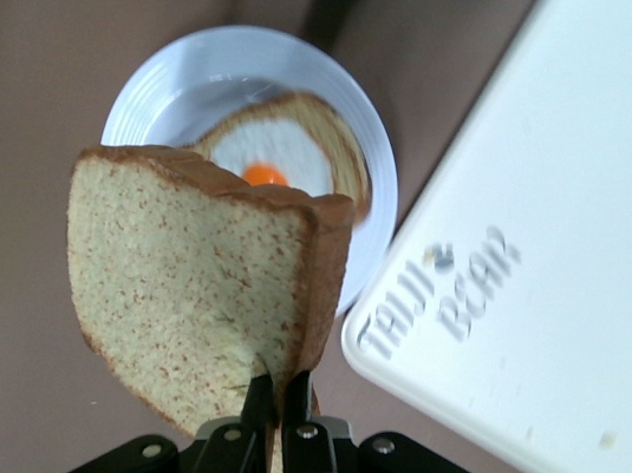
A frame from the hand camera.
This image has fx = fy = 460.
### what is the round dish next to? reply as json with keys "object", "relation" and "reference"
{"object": "round dish", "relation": "next to", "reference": "white object with rounded corners"}

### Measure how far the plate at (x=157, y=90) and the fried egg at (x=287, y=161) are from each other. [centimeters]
11.0

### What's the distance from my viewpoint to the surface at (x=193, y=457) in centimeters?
11.4

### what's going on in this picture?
a black gripper is holding a thick slice of bread over a white plate with a fried egg and another piece of bread on it, next to a white object with rounded corners and lettering on it.

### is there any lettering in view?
yes, there's some grey lettering in view.

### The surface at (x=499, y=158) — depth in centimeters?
30.9

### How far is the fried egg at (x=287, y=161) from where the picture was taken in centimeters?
28.9

